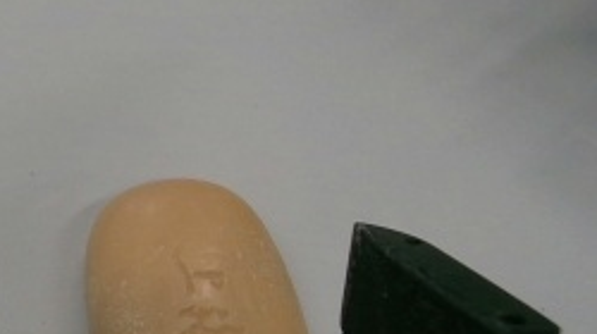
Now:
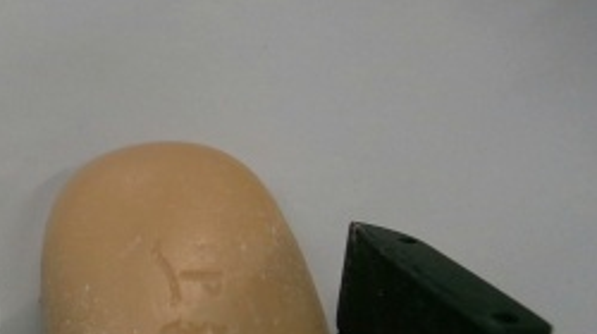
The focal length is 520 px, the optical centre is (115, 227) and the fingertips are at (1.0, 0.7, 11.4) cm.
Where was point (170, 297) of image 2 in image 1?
[185, 289]
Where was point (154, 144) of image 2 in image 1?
[169, 179]
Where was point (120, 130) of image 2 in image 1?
[140, 169]
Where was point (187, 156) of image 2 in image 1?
[196, 188]
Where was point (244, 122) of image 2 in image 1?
[239, 164]
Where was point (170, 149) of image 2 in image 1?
[183, 183]
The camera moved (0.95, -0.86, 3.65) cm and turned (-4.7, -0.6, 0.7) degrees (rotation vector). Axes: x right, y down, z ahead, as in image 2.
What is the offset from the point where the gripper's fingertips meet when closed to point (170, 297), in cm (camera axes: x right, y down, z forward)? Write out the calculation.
Match in image 1: (185, 289)
Lens distortion: small
Without the rotation = (185, 289) rotated by (4.7, 0.6, -0.7) degrees = (191, 245)
Disparity in y = 245 - 297 = -52 px
Pixels from centre = 245 - 227 = 18 px
Depth = (focal length × move down - pixels from centre × move ahead) / disparity = (520 × (-0.86) - 18 × 3.65) / (-52) = (-447.2 - 65.7) / (-52) = -512.9 / (-52) = 9.9 cm
Right of the camera = (x - centre x) × depth / focal length = (170 - 115) × 9.9 / 520 = 1.0 cm
Down from the camera = (y - centre y) × depth / focal length = (297 - 227) × 9.9 / 520 = 1.3 cm
Offset = (right, down, depth) - fingertips = (1.0, 1.3, 9.9) - (1.0, 0.7, 11.4) = (0.0, 0.6, -1.5) cm
Between the fingers? yes
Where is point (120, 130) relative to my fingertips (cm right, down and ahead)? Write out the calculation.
Match in image 1: (140, 169)
Lens distortion: small
Without the rotation = (140, 169) rotated by (4.7, 0.6, -0.7) degrees = (145, 125)
Disparity in x = 145 - 120 = 25 px
Pixels from centre = 145 - 115 = 30 px
Depth = (focal length × move right - pixels from centre × move ahead) / disparity = (520 × 0.95 - 30 × 3.65) / 25 = (494 - 109.5) / 25 = 384.5 / 25 = 15.4 cm
Right of the camera = (x - centre x) × depth / focal length = (120 - 115) × 15.4 / 520 = 0.1 cm
Down from the camera = (y - centre y) × depth / focal length = (130 - 227) × 15.4 / 520 = -2.9 cm
Offset = (right, down, depth) - fingertips = (0.1, -2.9, 15.4) - (1.0, 0.7, 11.4) = (-0.9, -3.6, 4.0) cm
Between the fingers? no
